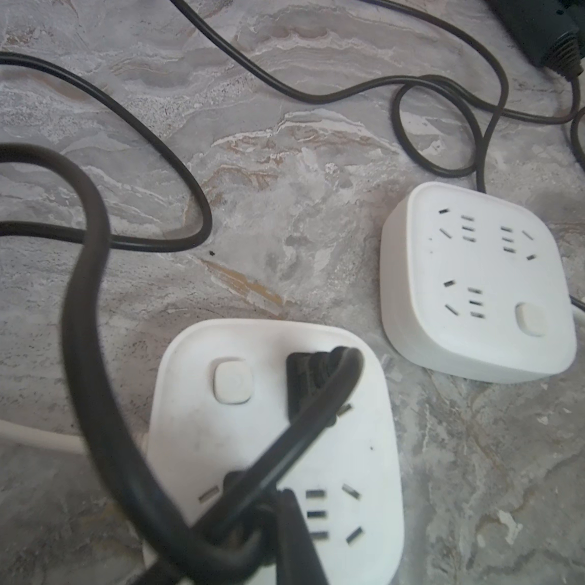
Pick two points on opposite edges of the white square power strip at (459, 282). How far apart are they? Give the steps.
Actual size ≈ 10.1 cm
Opposite edges: (380, 282), (565, 282)
Size in the image = 565 − 380 = 185 px
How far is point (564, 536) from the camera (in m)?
0.169
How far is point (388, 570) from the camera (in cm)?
12.0
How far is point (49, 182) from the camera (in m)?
0.174
